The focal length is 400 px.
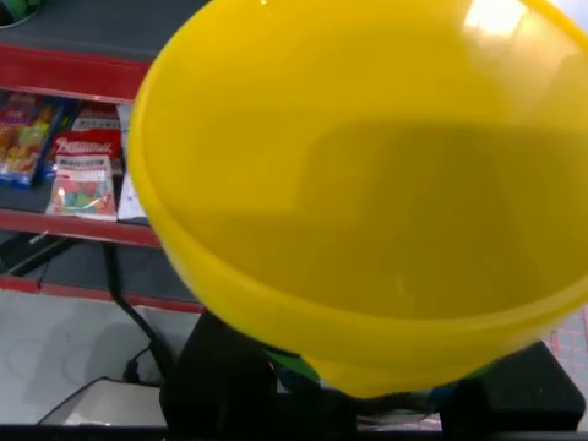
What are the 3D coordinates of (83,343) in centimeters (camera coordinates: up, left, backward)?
(-33.6, 57.0, -111.2)

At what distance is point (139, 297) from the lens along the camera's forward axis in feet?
3.512

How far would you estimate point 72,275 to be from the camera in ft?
3.593

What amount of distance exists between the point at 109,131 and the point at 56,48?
16.71 inches

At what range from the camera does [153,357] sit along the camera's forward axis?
43.09 inches

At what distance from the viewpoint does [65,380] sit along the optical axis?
1.091 metres

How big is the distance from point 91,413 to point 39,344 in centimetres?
38.7

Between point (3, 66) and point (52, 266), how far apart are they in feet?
2.907

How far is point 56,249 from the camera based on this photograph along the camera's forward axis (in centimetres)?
109.1

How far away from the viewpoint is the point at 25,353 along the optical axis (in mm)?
1113

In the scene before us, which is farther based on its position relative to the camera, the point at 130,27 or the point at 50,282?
the point at 50,282

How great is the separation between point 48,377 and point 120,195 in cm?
68.4

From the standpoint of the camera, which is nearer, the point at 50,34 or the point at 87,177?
the point at 50,34

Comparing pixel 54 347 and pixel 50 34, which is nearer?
pixel 50 34

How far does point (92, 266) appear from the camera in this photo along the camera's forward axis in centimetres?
110.0

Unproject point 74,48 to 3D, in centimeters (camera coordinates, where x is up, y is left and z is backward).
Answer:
(14.3, 18.3, -34.1)

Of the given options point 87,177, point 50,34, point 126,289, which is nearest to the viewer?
point 50,34

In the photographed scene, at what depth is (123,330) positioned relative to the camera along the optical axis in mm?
1116

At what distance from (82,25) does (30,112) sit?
526 millimetres

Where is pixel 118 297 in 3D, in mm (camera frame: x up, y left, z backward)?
(-202, 460, -1069)

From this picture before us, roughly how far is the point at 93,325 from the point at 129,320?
97 mm

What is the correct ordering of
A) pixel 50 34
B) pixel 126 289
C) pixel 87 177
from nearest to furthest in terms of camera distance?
1. pixel 50 34
2. pixel 87 177
3. pixel 126 289

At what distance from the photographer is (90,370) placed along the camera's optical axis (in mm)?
1095
